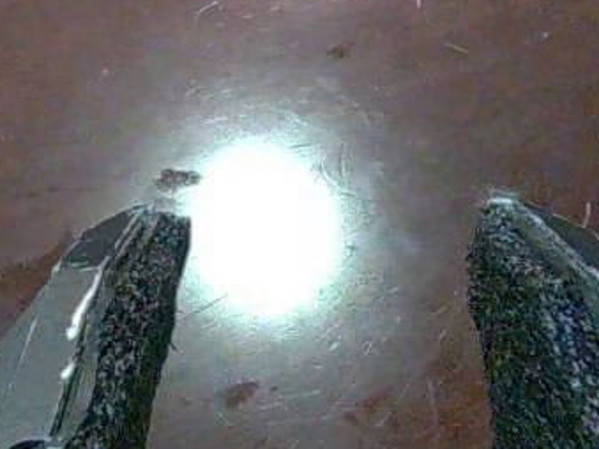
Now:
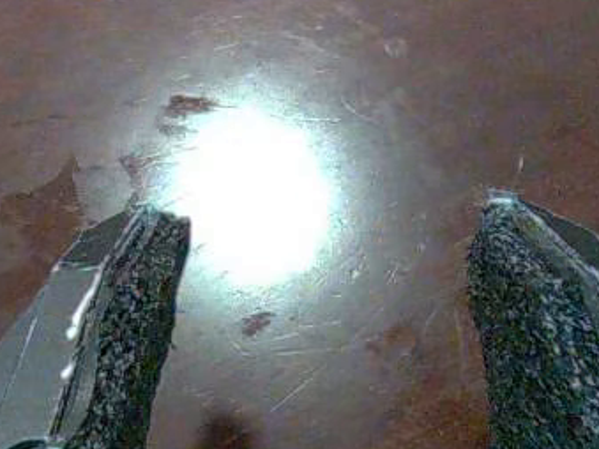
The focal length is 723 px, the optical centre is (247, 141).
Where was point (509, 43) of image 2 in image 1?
[483, 116]
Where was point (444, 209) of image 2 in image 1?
[419, 281]
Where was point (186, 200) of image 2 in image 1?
hidden
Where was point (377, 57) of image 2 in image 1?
[357, 131]
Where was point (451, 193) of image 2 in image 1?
[426, 265]
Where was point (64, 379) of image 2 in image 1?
on the gripper
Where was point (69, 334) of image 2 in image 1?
on the gripper
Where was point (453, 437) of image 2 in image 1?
out of view
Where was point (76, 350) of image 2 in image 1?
on the gripper
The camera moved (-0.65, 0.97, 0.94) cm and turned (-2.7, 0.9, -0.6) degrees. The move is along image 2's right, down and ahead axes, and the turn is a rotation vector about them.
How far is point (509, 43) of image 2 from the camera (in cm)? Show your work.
In image 1: (483, 116)
Lens distortion: small
Without the rotation = (483, 116) rotated by (2.7, -0.9, 0.6) degrees = (472, 84)
Parallax in y = 84 - 43 = 41 px
Pixels from centre = 84 - 141 = -57 px
Depth = (focal length · move down - pixels from centre · move ahead) / parallax = (723 · 0.97 - (-57) · 0.94) / 41 = (701.31 - (-53.58)) / 41 = 754.89 / 41 = 18.4 cm
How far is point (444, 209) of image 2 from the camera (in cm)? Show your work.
In image 1: (419, 281)
Lens distortion: small
Without the rotation = (419, 281) rotated by (2.7, -0.9, 0.6) degrees = (404, 247)
Parallax in x = 404 - 444 = -40 px
Pixels from centre = 404 - 247 = 157 px
Depth = (focal length · move right - pixels from centre · move ahead) / parallax = (723 · (-0.65) - 157 · 0.94) / (-40) = (-469.95 - 147.58) / (-40) = -617.53 / (-40) = 15.4 cm
